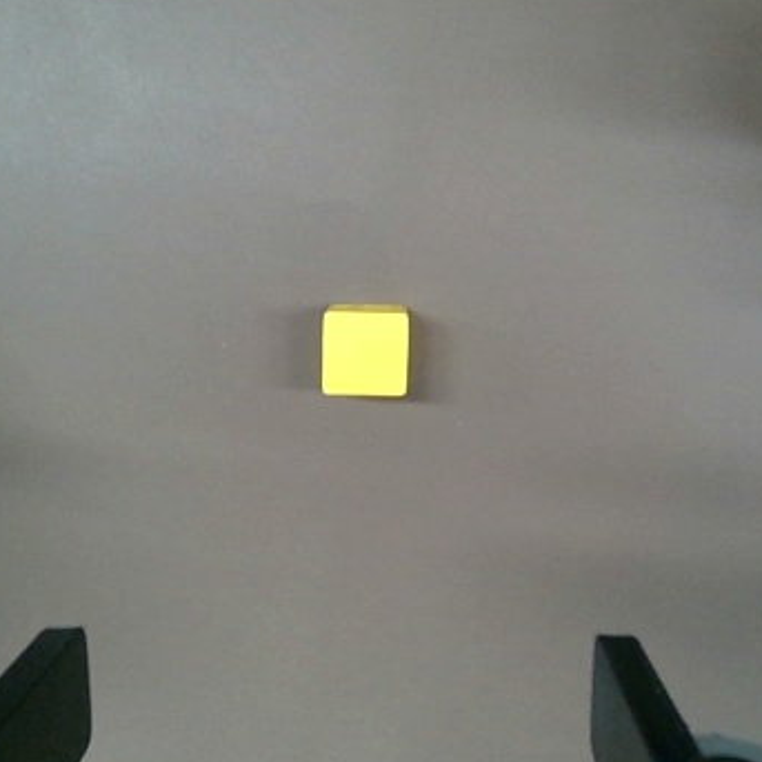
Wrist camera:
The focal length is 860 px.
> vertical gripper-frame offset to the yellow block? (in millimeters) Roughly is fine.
Up: 16 mm.
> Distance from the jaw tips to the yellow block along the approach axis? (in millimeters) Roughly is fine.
Approximately 336 mm.
